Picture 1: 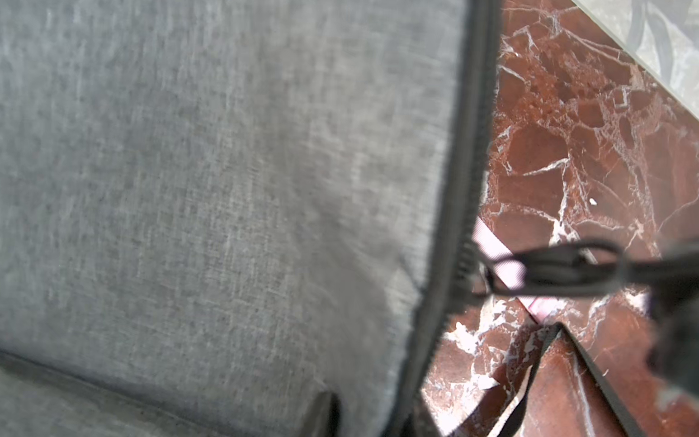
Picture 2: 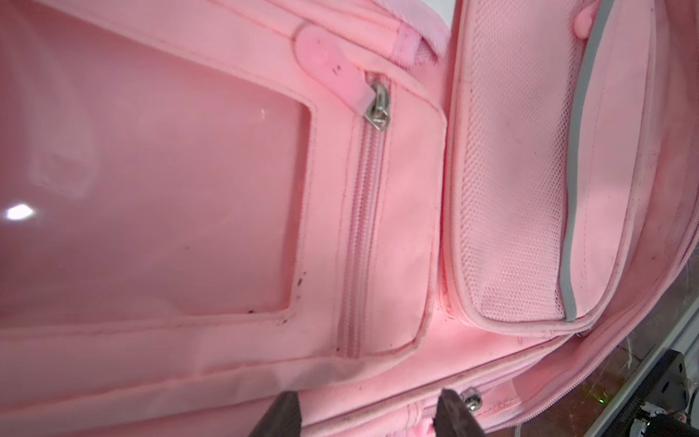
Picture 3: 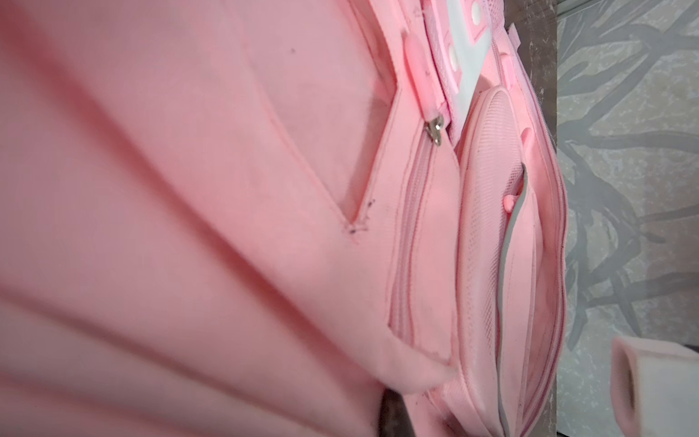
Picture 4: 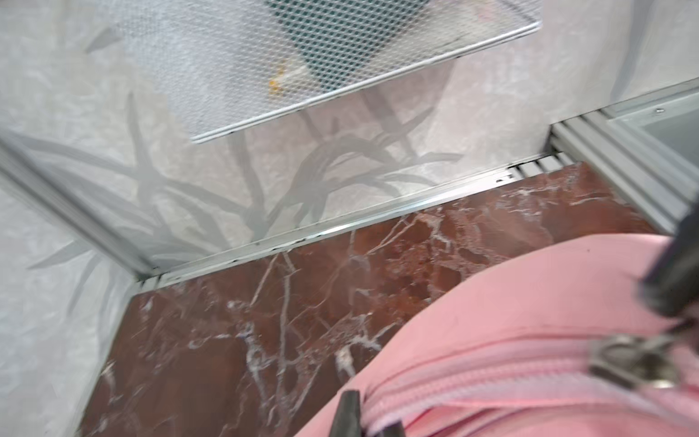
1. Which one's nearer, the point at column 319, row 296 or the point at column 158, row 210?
the point at column 319, row 296
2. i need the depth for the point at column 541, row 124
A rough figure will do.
0.47 metres
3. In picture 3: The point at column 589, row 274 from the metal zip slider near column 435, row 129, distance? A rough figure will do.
0.55 metres
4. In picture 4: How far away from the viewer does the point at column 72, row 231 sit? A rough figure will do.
0.47 metres
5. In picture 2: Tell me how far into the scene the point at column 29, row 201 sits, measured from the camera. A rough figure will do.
0.08 metres
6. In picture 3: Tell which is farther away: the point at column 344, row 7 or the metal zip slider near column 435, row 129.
the metal zip slider near column 435, row 129
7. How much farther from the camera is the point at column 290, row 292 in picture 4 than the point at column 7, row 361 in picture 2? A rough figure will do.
0.33 metres
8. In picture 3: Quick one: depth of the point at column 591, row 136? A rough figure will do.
0.51 metres
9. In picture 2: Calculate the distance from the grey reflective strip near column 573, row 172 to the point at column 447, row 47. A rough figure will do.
0.10 metres
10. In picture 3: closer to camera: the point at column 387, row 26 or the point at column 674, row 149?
the point at column 387, row 26
